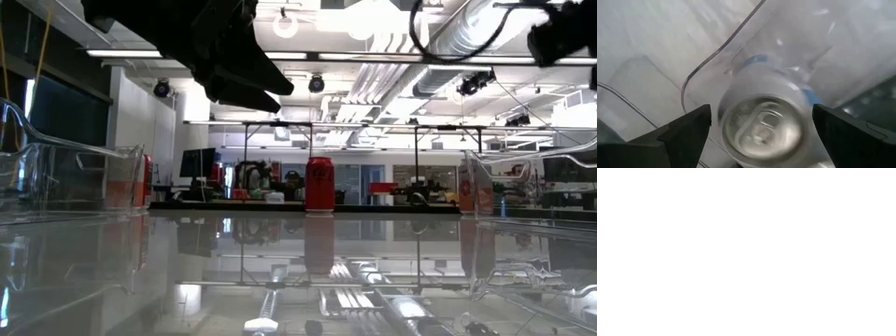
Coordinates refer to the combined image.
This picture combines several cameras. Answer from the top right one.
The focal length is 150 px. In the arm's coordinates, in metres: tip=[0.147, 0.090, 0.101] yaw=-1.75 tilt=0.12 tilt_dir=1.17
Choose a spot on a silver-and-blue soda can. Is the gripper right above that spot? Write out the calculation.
Silver-and-blue soda can: at (763, 126)
Where the gripper would land: (764, 110)
Offset right in the image: about 0.000 m
Offset up in the image: about -0.012 m
Image right, in the arm's axes = (cos(yaw), sin(yaw)) = (cos(-1.75), sin(-1.75)) = (-0.178, -0.984)
Image up, in the arm's axes = (-sin(yaw), cos(yaw)) = (0.984, -0.178)
Move = offset right * image right + offset up * image up = 0.000 * (-0.178, -0.984) + (-0.012) * (0.984, -0.178) = (-0.012, 0.002) m
New position = tip + move = (0.147, 0.090) + (-0.012, 0.002) = (0.135, 0.092) m
Distance to move = sqrt((-0.012)^2 + 0.002^2) = 0.012 m
Lined up (within 0.02 m)? 0.012 < 0.02, so yes
